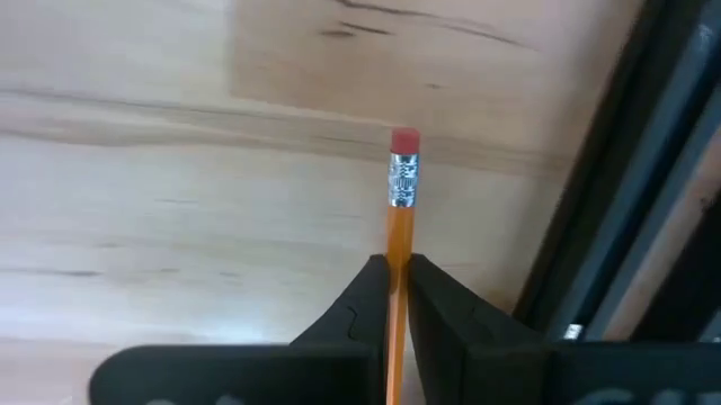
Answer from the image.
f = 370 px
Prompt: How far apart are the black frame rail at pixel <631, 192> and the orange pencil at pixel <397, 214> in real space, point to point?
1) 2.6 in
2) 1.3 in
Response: 1)

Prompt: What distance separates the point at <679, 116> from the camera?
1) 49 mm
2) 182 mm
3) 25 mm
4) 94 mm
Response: 4)

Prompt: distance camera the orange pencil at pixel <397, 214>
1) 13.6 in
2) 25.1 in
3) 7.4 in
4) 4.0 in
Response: 4)

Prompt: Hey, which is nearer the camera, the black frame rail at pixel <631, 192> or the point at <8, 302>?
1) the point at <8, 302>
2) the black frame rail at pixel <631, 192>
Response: 2)

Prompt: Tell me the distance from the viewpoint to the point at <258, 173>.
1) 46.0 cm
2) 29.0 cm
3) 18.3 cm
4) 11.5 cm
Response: 4)

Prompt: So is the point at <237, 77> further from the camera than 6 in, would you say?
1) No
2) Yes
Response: 1)

